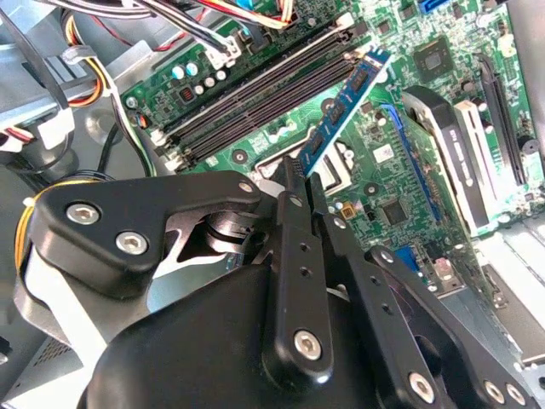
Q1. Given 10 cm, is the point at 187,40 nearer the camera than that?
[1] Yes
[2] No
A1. [2] No

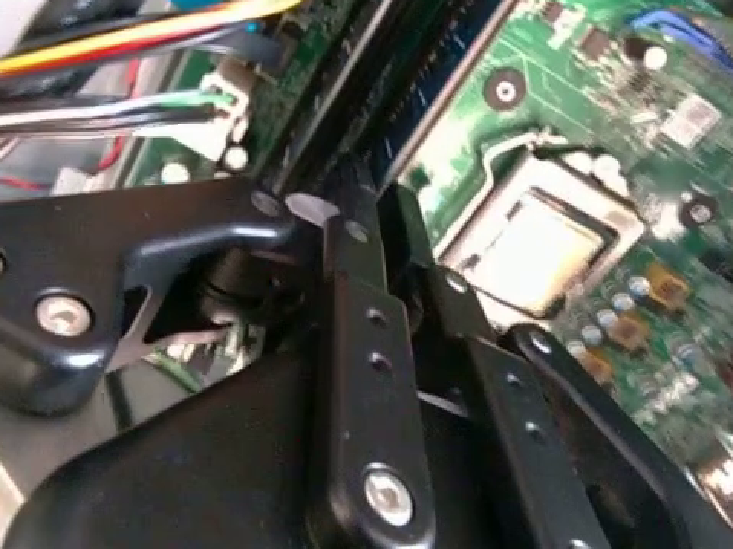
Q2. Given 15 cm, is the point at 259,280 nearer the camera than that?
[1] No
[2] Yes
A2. [2] Yes

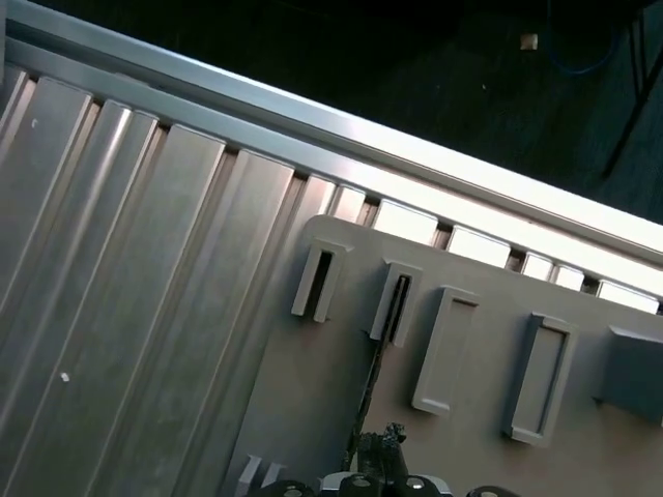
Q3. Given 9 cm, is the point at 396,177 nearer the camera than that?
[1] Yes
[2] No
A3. [2] No

